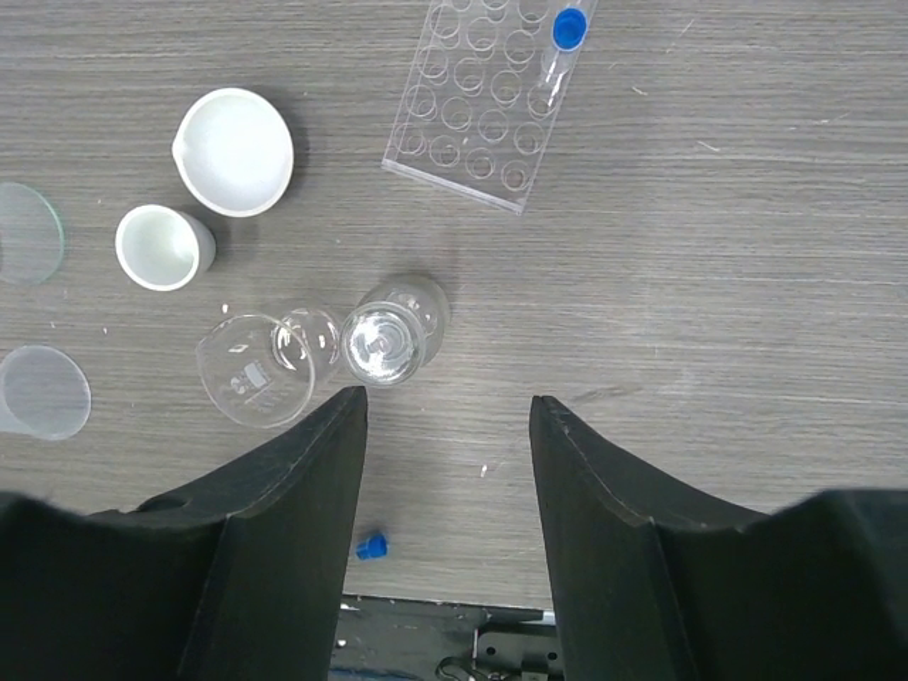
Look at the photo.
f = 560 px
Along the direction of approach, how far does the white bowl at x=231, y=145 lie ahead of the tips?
19.1 centimeters
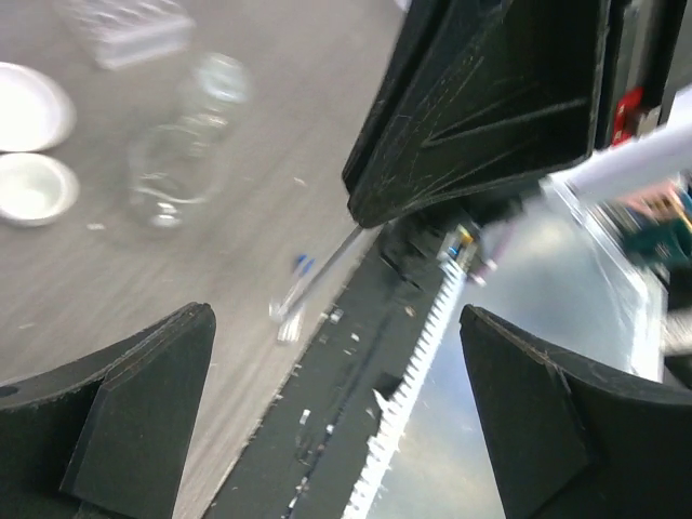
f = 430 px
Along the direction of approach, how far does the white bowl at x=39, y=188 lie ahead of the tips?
13.6 centimeters
